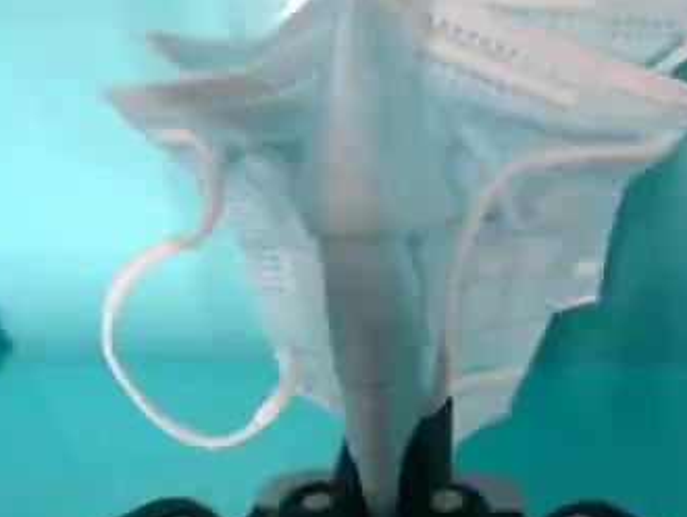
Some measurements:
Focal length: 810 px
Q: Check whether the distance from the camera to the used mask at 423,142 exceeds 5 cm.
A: Yes
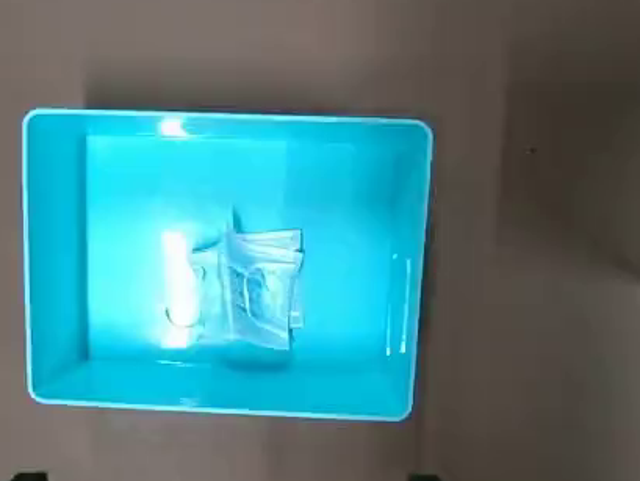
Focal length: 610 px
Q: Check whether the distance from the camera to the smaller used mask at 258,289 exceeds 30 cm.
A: Yes
